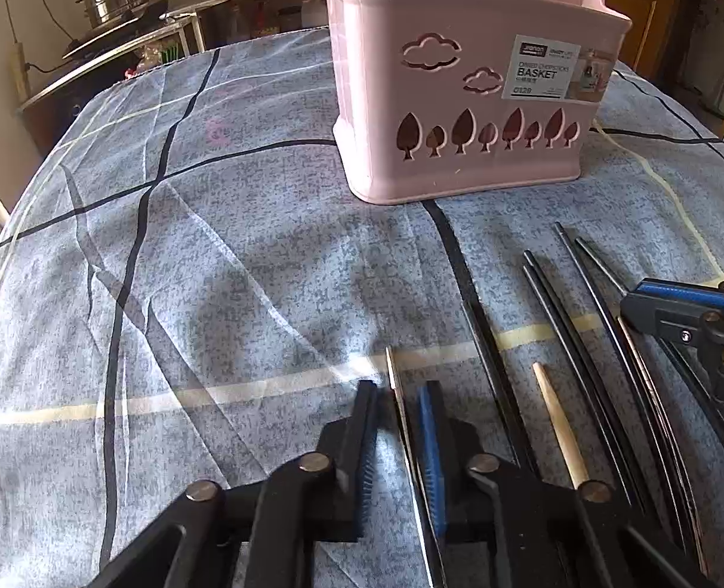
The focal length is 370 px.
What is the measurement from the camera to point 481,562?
0.295 feet

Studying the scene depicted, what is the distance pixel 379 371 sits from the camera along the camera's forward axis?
130mm

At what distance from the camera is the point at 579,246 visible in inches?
6.28

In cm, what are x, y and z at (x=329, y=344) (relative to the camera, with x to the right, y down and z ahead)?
(-1.2, 1.9, 13.8)

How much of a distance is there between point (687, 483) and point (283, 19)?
5.142 ft

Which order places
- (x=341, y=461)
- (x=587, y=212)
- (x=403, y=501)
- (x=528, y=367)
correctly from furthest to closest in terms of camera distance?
(x=587, y=212) > (x=528, y=367) > (x=403, y=501) > (x=341, y=461)

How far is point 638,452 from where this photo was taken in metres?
0.102

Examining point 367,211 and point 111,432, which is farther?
point 367,211

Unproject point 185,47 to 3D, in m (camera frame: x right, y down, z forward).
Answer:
(-0.558, -0.739, 0.833)

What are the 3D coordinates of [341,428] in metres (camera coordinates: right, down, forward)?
(-0.006, 0.037, 0.097)

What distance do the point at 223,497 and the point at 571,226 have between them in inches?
7.45

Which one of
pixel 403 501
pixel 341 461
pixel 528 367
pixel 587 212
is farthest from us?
pixel 587 212

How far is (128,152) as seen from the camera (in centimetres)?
24.2

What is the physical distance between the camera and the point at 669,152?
0.688 ft

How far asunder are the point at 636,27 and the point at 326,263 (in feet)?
5.936

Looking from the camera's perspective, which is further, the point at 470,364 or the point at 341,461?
the point at 470,364

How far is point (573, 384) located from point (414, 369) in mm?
63

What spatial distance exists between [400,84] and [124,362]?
0.170 meters

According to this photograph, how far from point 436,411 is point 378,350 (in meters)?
0.039

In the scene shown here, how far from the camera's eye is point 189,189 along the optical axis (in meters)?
0.200

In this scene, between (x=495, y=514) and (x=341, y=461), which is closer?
(x=495, y=514)

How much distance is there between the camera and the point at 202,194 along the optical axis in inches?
7.73

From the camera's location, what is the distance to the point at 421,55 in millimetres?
125
